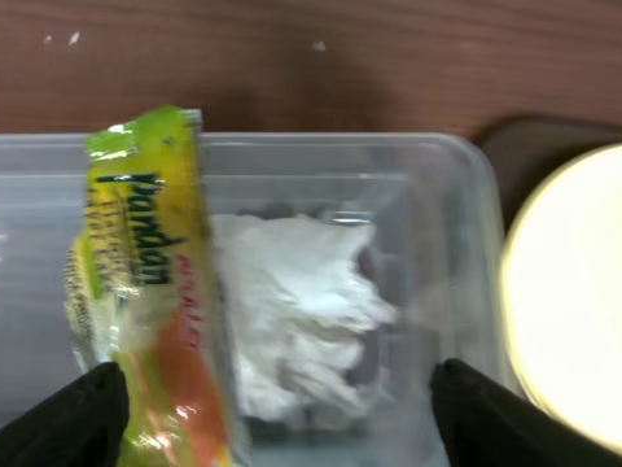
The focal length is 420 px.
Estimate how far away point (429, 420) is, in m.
0.23
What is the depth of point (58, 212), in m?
0.25
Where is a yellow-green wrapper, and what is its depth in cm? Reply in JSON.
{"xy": [150, 286], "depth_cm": 13.4}
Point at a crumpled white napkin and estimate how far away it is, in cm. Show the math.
Pixel: (299, 318)
Opposite edges: (296, 216), (329, 428)
Size in the image = √((329 - 296)² + (428 - 216)²) = 215 px
Physical size ≈ 11.8 cm
Depth = focal length × physical size / size in the image = 420 × 11.8 / 215 = 23.1 cm
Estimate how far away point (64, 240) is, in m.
0.25
